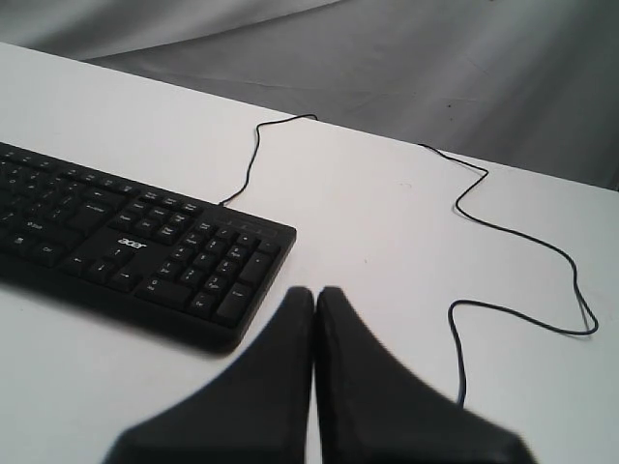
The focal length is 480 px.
State the lateral offset of the keyboard at <145, 247> with respect to the gripper tips. A rough figure will do.
Left 5in
Forward gap along the tool axis between gripper tips and the keyboard at <145, 247>? A rough figure will do.
9in
